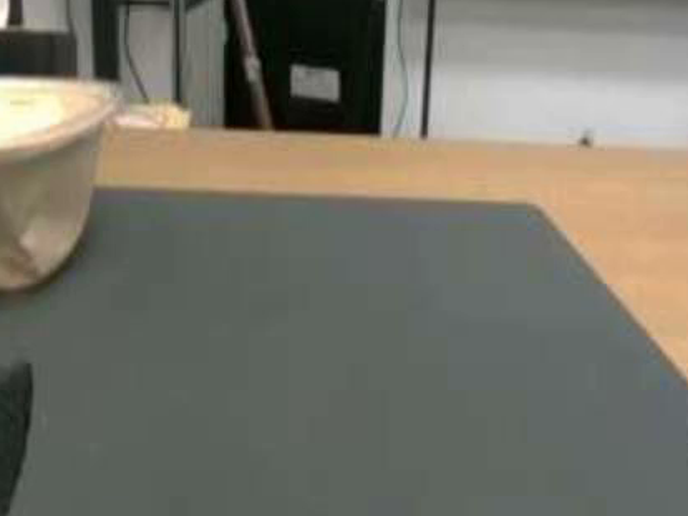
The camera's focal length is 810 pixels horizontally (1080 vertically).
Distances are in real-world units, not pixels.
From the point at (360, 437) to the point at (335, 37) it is 259 centimeters.
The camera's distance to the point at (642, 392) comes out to 37 centimeters.
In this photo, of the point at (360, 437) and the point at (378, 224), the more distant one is the point at (378, 224).
